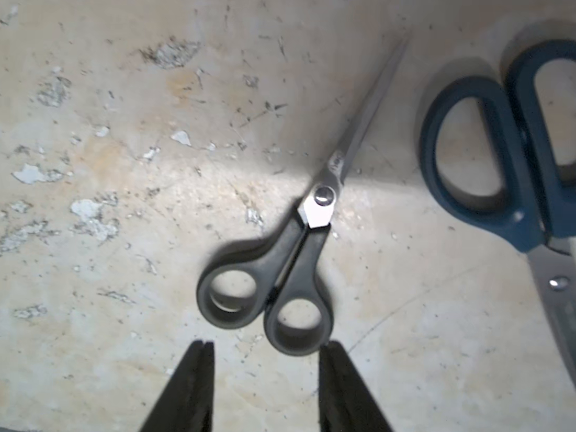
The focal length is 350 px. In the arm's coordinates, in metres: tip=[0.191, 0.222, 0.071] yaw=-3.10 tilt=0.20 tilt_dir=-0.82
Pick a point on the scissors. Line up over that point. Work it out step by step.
Scissors: at (539, 211)
Spot straight below the gripper: (271, 251)
Gap right in the picture: about 0.097 m
Gap up in the picture: about 0.022 m
Picture right, in the arm's axes = (cos(yaw), sin(yaw)) = (cos(-3.10), sin(-3.10)) = (-0.999, -0.042)
Picture up, in the arm's axes = (-sin(yaw), cos(yaw)) = (0.042, -0.999)
Move = gap right * picture right + gap up * picture up = 0.097 * (-0.999, -0.042) + 0.022 * (0.042, -0.999) = (-0.096, -0.026) m
Goal = tip + move = (0.191, 0.222) + (-0.096, -0.026) = (0.095, 0.196) m
Distance to move = sqrt((-0.096)^2 + (-0.026)^2) = 0.099 m
Lined up to begin with (within 0.02 m)? 0.099 >= 0.02, so no
